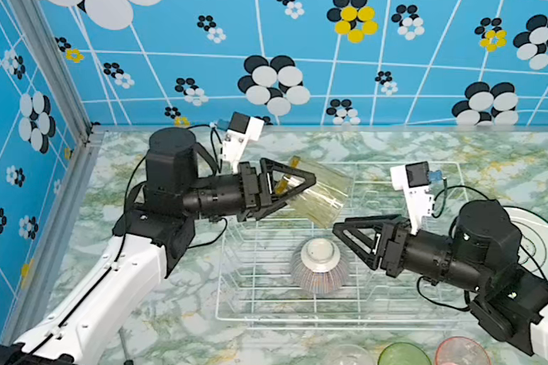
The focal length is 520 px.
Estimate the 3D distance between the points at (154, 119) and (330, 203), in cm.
69.3
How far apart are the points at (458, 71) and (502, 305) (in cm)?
68.5
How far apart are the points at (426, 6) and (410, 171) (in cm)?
50.1
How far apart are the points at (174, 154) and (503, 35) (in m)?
0.779
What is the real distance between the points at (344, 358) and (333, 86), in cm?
60.8
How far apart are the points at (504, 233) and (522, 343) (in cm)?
12.7
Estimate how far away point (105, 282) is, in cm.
52.7
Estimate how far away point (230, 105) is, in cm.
122.0
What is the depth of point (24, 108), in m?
1.039
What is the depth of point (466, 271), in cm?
63.5
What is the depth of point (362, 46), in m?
1.095
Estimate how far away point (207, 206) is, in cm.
68.0
